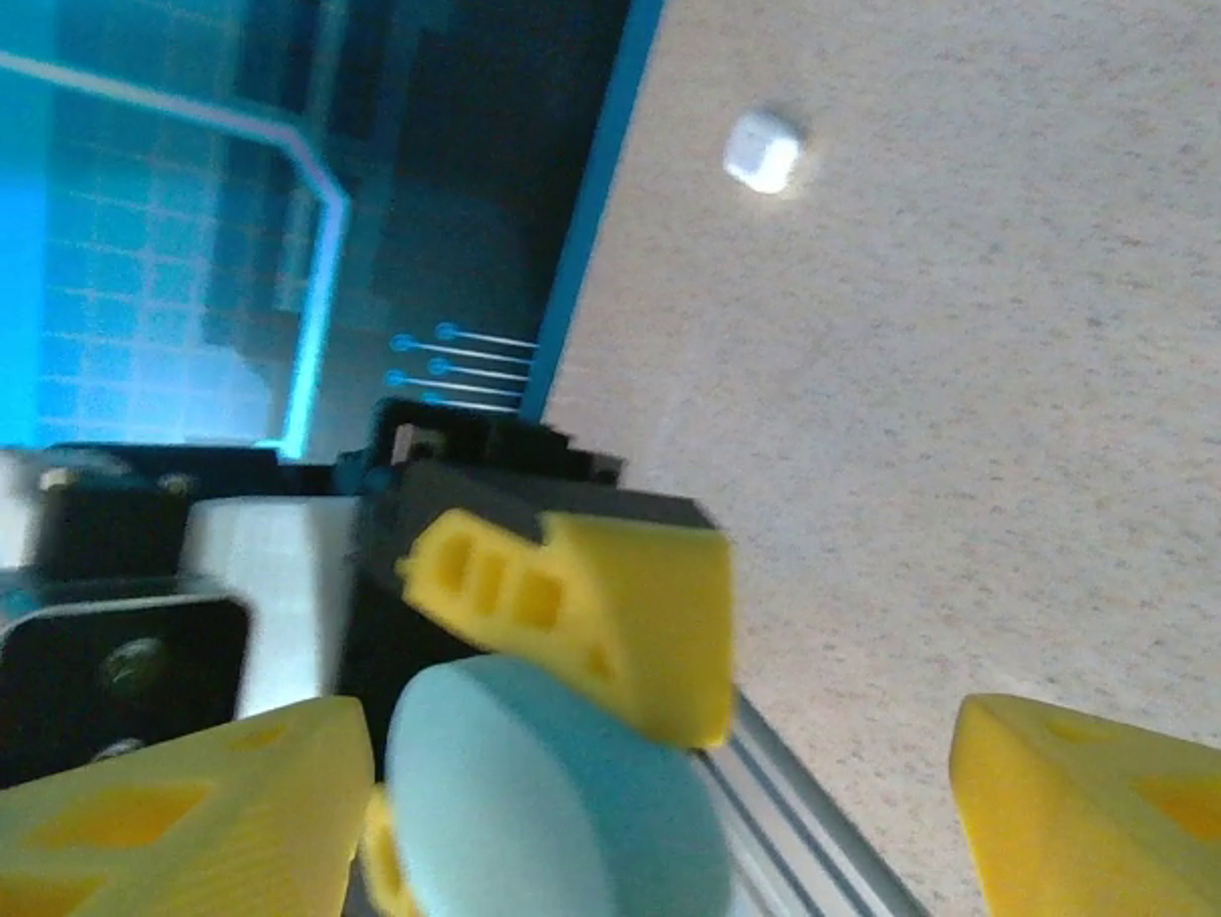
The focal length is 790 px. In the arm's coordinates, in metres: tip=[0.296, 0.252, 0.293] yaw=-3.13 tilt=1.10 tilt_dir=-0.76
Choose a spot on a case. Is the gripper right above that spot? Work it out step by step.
Case: pixel (555, 807)
Spot straight below the gripper: right of the image
Gap right in the image ≈ -0.010 m
Gap up in the image ≈ -0.009 m
Image right, in the arm's axes = (cos(yaw), sin(yaw)) = (cos(-3.13), sin(-3.13)) = (-1.000, -0.012)
Image up, in the arm's axes = (-sin(yaw), cos(yaw)) = (0.012, -1.000)
Move = gap right × image right + gap up × image up = -0.010 × (-1.000, -0.012) + (-0.009) × (0.012, -1.000) = (0.010, 0.009) m
Goal = tip + move = (0.296, 0.252) + (0.010, 0.009) = (0.306, 0.261) m
Length of the move = √(0.010² + 0.009²) = 0.013 m
Lined up (within 0.02 m)? 0.013 < 0.02, so yes
